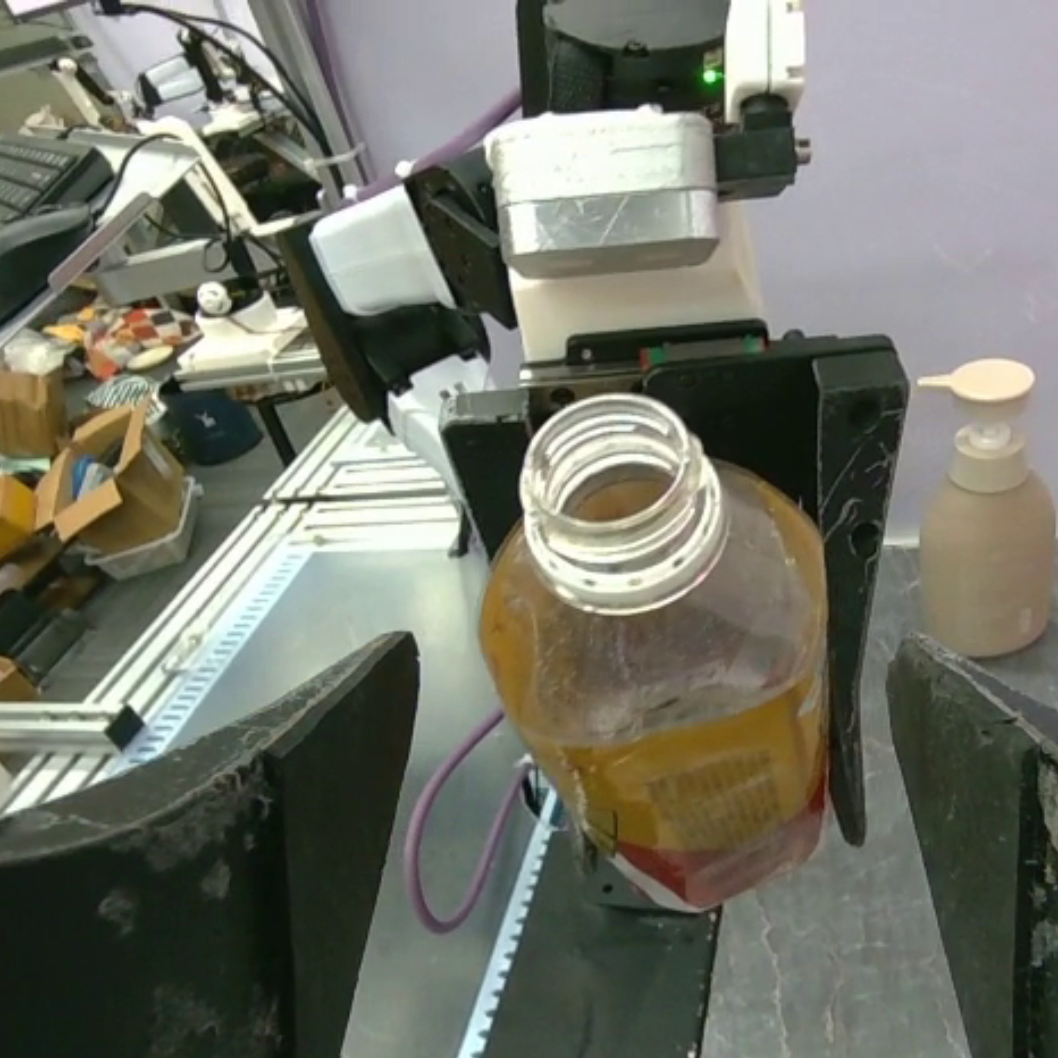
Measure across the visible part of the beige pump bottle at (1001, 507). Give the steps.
True size ≈ 7.9 cm
Edges: (926, 509), (1053, 507)
Size in pixels = √((1053 − 926)² + (509 − 507)²) = 127 px
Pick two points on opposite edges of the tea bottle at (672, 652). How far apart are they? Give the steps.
True size ≈ 6.3 cm
Edges: (484, 652), (827, 652)
Size in pixels = 827 − 484 = 343 px
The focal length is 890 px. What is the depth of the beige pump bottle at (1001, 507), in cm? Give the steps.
Depth = focal length × true size ÷ size in pixels = 890 × 7.9 ÷ 127 = 55.4 cm
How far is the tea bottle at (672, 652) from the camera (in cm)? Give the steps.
Depth = focal length × true size ÷ size in pixels = 890 × 6.3 ÷ 343 = 16.3 cm
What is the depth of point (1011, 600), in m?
0.582
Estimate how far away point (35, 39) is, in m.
3.580
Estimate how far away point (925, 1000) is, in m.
0.451
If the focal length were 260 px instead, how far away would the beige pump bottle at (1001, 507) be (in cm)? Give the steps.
Depth = focal length × true size ÷ size in pixels = 260 × 7.9 ÷ 127 = 16.2 cm
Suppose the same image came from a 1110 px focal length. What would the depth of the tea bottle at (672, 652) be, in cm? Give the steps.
Depth = focal length × true size ÷ size in pixels = 1110 × 6.3 ÷ 343 = 20.4 cm
